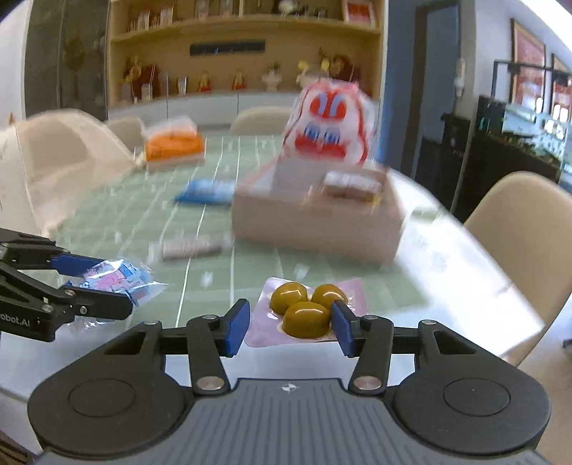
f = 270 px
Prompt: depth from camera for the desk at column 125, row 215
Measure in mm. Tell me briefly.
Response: It's 383 millimetres away.

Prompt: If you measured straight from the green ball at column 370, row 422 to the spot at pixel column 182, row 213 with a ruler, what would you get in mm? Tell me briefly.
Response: I'd need a view that shows the green ball, and this one doesn't.

